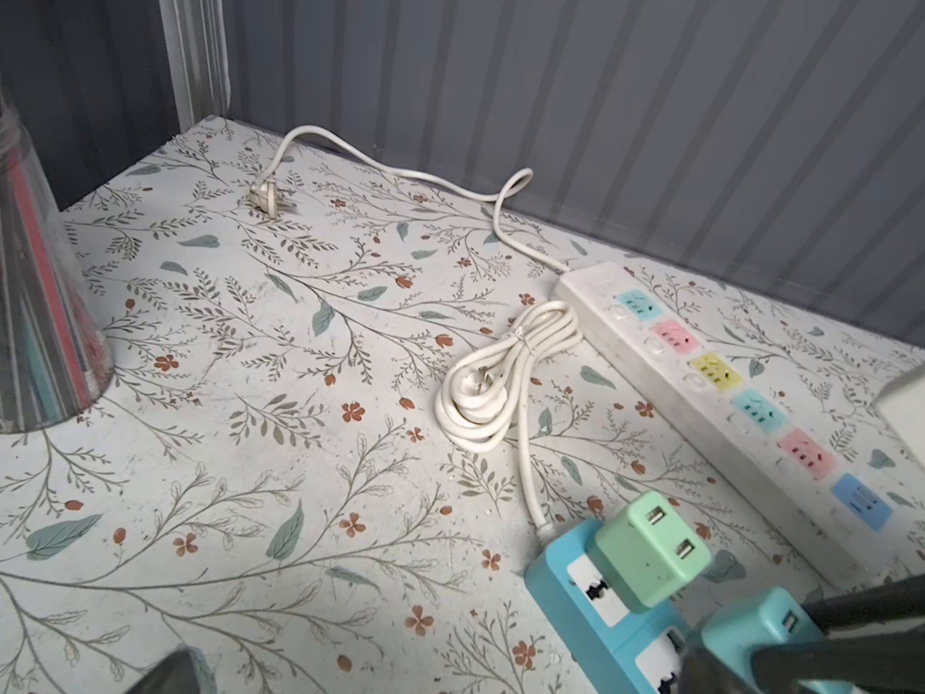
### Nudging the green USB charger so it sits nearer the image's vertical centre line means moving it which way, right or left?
Left

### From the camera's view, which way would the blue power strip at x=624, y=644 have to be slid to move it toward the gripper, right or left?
Left

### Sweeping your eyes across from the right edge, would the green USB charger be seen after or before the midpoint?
Before

